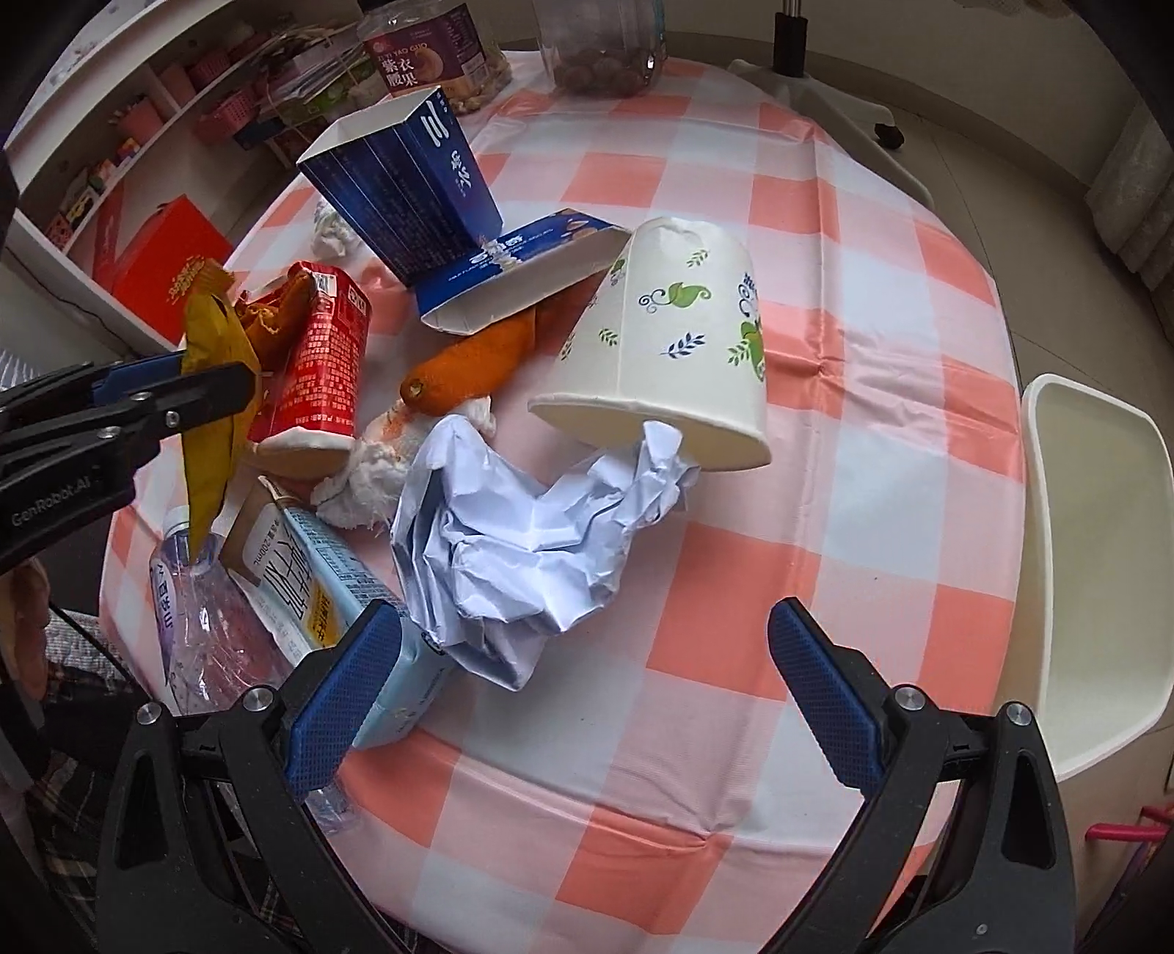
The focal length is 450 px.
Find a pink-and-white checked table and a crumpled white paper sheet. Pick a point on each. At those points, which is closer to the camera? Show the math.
Pink-and-white checked table: at (844, 243), depth ≈ 19.2 cm
Crumpled white paper sheet: at (529, 544), depth ≈ 11.6 cm
Compare the depths: 11.6 < 19.2
Closer: crumpled white paper sheet
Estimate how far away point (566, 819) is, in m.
0.135
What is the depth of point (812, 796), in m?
0.123
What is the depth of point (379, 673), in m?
0.093
